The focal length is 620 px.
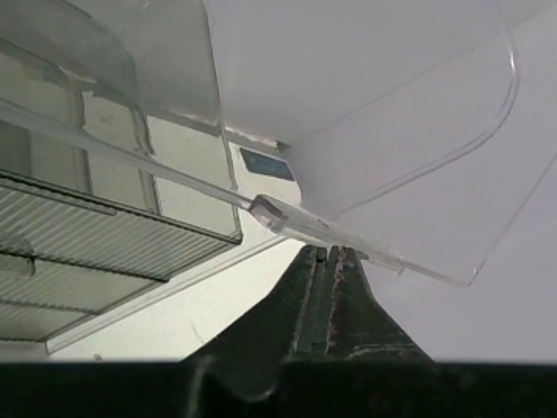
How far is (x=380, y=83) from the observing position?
2.424 feet

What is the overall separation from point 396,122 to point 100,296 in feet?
1.708

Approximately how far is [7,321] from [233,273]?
0.901 feet

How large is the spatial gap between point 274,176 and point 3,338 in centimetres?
44.8

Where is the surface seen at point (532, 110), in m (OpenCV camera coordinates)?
(0.304, -0.118, 0.701)

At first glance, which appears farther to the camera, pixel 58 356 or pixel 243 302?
pixel 243 302

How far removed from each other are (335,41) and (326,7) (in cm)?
6.6

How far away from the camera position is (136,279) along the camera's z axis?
0.342 meters

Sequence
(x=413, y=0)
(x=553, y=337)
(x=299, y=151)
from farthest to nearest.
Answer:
(x=299, y=151)
(x=553, y=337)
(x=413, y=0)

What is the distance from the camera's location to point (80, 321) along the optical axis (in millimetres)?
386

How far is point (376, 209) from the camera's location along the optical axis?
78.6cm

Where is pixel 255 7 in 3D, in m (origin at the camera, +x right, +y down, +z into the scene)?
(-0.018, -0.171, 0.520)

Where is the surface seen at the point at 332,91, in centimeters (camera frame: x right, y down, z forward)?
(6.5, -13.9, 72.3)

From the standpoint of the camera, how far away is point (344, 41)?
62.1 centimetres

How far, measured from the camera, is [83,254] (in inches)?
11.94

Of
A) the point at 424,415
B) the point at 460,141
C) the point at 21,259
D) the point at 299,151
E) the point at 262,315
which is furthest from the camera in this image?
the point at 299,151

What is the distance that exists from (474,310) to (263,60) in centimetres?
38.5

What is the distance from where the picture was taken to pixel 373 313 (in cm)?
9.9

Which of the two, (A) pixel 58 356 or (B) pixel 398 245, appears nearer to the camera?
(A) pixel 58 356

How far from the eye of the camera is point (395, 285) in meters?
0.777

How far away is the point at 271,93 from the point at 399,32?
154 mm

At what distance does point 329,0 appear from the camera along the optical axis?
546 mm

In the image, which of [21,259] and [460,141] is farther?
[460,141]
